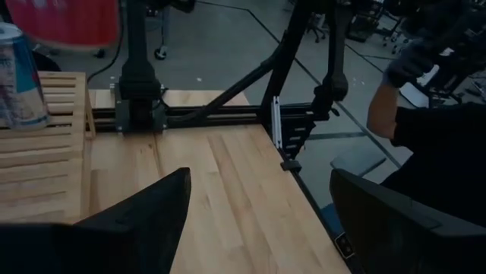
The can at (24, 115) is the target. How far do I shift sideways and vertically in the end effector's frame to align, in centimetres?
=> Go 32.6 centimeters left and 3.1 centimeters down.
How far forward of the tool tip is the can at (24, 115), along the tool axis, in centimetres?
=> Around 24.2 centimeters forward.
